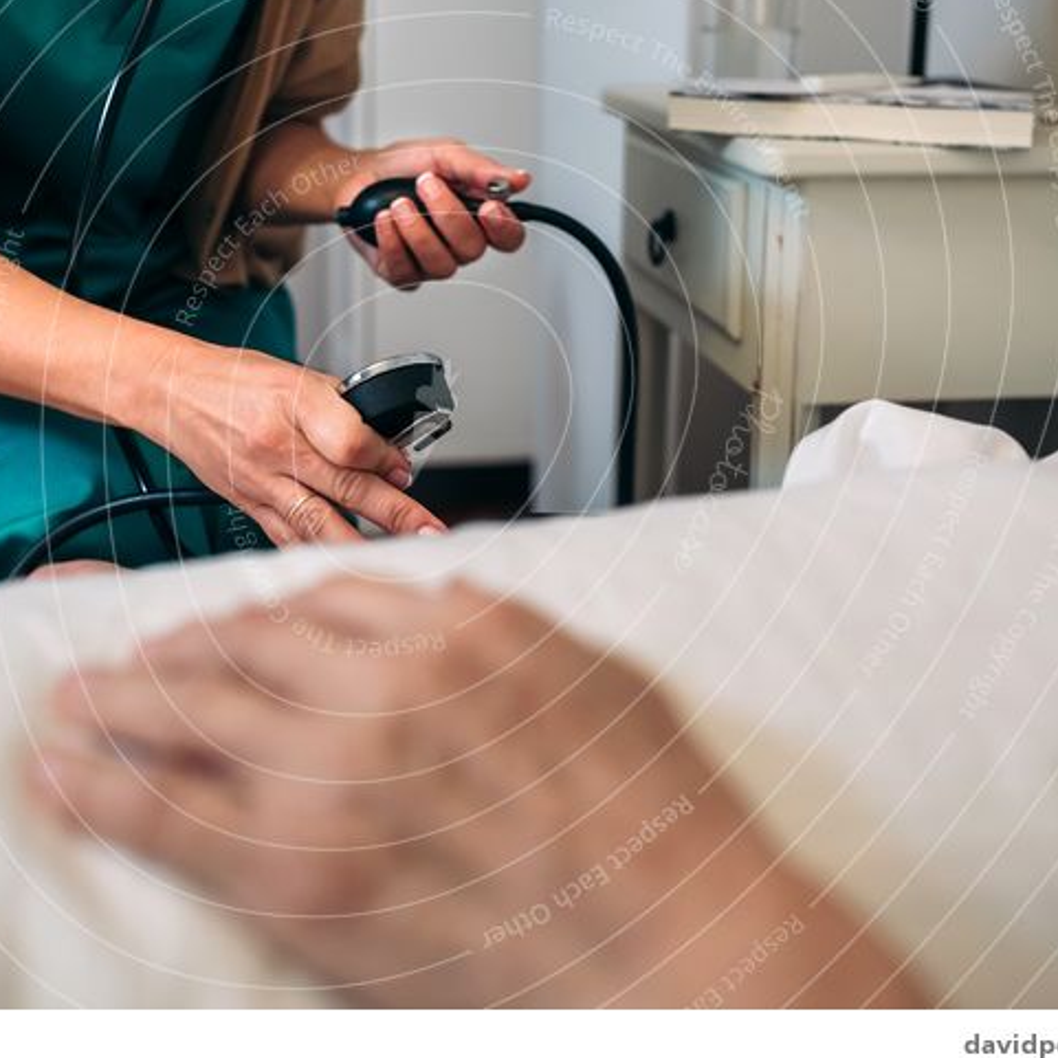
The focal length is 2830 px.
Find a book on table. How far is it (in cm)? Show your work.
Location: (858, 111)
Edge pixels: (669, 106), (1034, 115)
Span in pixels = sqrt((1034 - 669)**2 + (115 - 106)**2) = 365 px
Real span ~ 25.3 cm
Depth = focal length * real span / span in pixels = 2830 * 25.3 / 365 = 196.2 cm
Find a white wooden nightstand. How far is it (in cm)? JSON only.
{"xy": [907, 271], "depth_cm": 195.6}
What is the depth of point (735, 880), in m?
1.192
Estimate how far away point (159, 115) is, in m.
1.804
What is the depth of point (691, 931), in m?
1.197
